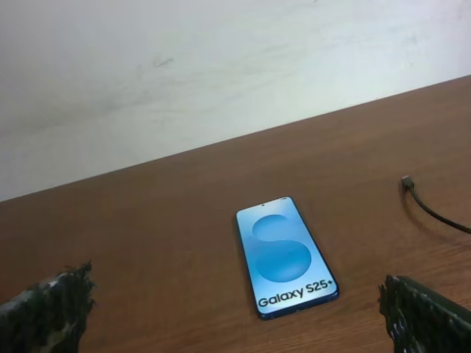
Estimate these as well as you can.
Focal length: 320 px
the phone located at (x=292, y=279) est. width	7.3cm
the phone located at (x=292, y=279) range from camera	29.7cm
